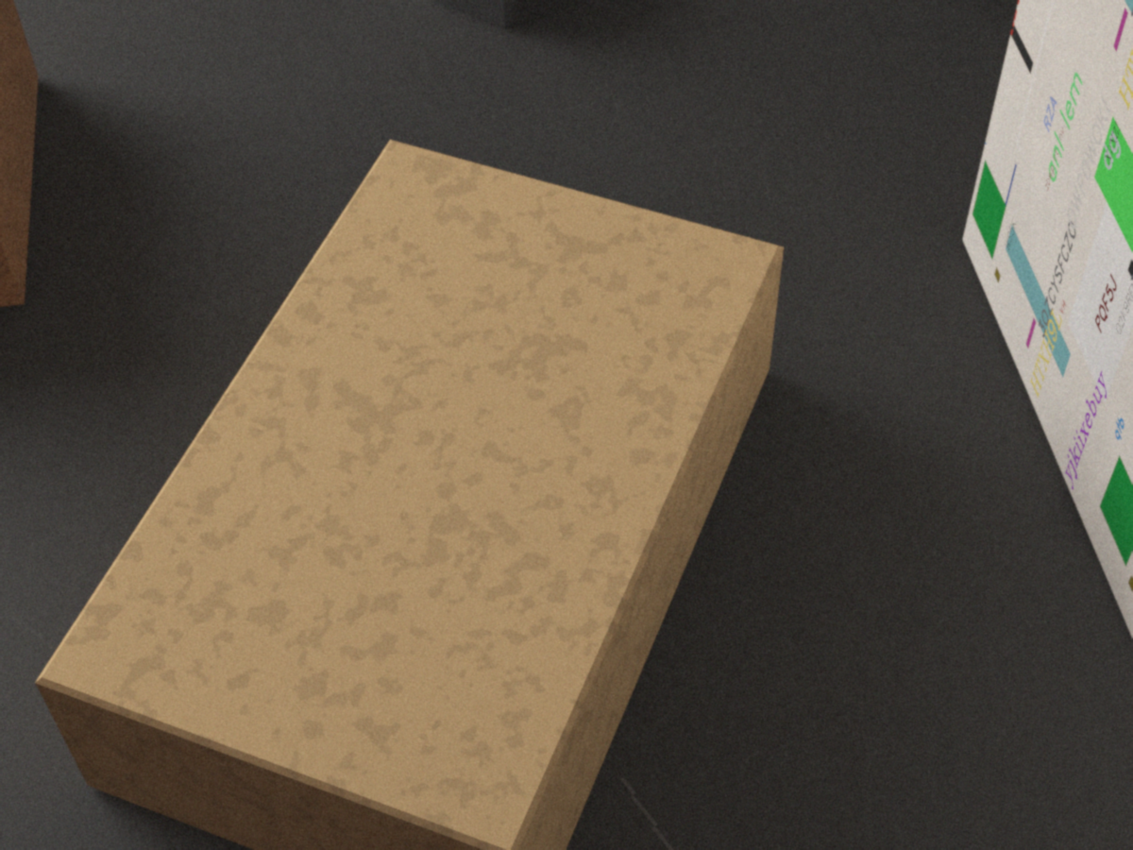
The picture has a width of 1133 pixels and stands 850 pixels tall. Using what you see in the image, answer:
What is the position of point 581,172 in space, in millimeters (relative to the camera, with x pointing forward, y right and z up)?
(348, 3, 49)

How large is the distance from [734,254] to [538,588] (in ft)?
0.23

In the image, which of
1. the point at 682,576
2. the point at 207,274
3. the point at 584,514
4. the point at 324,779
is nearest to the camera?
the point at 324,779

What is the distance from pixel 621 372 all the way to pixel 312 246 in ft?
0.29

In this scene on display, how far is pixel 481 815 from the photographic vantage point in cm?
23.0

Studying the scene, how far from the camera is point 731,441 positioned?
299 mm

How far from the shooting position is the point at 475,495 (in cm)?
26.1

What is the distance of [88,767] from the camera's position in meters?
0.26

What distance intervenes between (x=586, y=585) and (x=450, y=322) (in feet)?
0.18

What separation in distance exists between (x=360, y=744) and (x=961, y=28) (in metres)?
0.21

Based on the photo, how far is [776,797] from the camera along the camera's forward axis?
10.50 inches

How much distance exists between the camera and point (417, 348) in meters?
0.28

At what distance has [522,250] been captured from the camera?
0.954 feet

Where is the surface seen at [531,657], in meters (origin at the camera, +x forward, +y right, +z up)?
(0.244, -0.005, -0.032)

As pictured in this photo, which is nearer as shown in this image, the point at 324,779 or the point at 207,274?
the point at 324,779

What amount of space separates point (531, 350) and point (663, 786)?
0.07 metres

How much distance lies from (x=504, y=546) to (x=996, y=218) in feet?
0.38

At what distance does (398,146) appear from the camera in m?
0.31

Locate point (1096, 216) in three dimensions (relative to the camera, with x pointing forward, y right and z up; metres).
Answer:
(0.271, 0.081, 0.032)

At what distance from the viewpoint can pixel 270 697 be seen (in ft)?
0.79

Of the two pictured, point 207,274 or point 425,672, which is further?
point 207,274

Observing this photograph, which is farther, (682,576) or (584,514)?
(682,576)

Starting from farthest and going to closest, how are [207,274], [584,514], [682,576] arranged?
[207,274] > [682,576] > [584,514]
